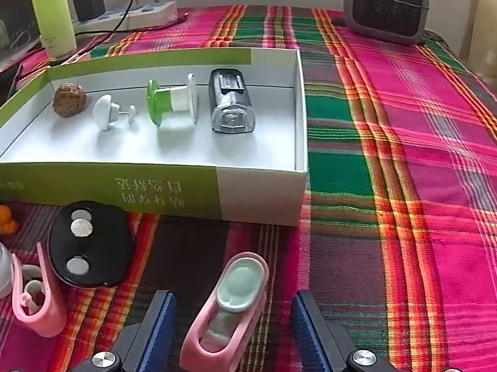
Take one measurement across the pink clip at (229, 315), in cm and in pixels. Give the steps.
Physical span ≈ 2.0 cm
Opposite edges: (203, 304), (254, 326)
Span in the image = √((254 - 203)² + (326 - 304)²) = 56 px
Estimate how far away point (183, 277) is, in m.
0.140
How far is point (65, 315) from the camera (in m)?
0.125
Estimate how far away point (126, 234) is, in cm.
14.6
